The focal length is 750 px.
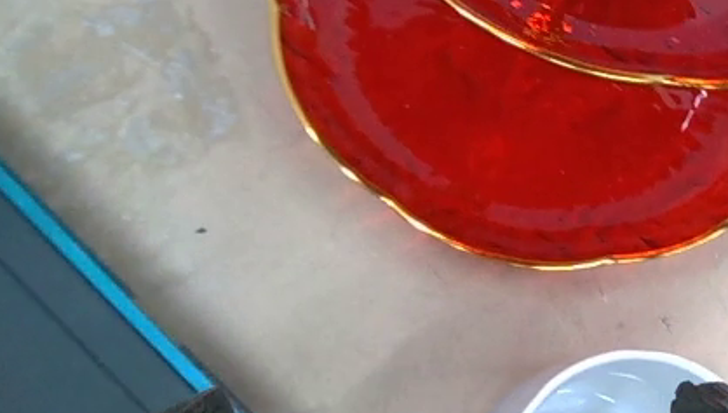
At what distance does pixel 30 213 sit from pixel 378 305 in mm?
127

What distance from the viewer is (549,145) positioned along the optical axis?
318mm

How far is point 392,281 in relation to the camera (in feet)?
1.024

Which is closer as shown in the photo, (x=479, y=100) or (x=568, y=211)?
(x=568, y=211)

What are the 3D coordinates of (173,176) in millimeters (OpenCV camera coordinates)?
(-75, -11, 324)

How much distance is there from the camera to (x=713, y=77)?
0.179m

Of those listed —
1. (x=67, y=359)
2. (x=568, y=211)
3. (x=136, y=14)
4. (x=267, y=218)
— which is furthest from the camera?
(x=136, y=14)

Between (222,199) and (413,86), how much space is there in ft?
0.298

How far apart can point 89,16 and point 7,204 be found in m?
0.103

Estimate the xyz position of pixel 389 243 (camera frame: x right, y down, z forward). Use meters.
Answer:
(0.012, 0.016, 0.316)

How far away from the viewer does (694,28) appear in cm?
19.8

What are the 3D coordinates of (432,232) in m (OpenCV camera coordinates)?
(0.026, 0.010, 0.277)

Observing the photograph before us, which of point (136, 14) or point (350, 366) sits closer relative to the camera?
point (350, 366)

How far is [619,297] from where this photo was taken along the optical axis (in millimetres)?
309

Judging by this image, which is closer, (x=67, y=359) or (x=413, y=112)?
(x=67, y=359)

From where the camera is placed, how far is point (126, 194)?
1.058ft

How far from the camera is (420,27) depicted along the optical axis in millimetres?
326

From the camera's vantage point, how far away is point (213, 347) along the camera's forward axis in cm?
30.6

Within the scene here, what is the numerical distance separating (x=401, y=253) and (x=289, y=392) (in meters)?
0.072

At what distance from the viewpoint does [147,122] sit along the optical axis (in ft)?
1.086

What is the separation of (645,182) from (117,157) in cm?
21.6

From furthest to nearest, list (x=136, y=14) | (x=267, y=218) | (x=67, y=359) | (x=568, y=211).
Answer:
(x=136, y=14)
(x=267, y=218)
(x=568, y=211)
(x=67, y=359)
